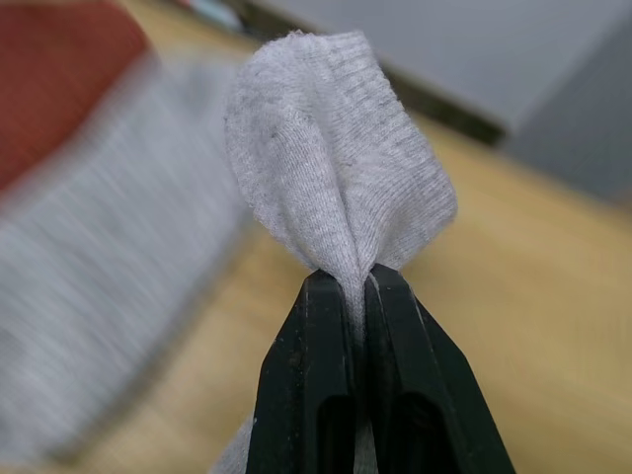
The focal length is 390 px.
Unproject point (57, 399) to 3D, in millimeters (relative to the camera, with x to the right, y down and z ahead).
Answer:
(-89, 59, 132)

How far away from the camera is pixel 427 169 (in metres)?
0.112

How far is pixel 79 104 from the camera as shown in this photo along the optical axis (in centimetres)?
18.0

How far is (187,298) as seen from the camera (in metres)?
0.154

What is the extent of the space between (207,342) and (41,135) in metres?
0.119

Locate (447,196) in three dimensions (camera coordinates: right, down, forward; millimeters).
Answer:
(40, -10, 116)

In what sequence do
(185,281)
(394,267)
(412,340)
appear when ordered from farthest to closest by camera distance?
(185,281) → (394,267) → (412,340)

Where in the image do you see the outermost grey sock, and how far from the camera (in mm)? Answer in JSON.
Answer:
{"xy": [337, 168], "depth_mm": 106}

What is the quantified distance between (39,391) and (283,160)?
0.119m

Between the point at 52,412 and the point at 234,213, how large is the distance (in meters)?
0.099

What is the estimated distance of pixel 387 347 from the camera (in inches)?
2.66

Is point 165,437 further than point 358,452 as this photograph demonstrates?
Yes

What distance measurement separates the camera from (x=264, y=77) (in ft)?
0.364

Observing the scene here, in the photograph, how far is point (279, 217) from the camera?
4.16 inches

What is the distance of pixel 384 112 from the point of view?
0.378 feet

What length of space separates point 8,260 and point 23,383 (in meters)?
0.048

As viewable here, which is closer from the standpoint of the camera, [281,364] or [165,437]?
[281,364]

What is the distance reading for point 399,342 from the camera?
67 millimetres
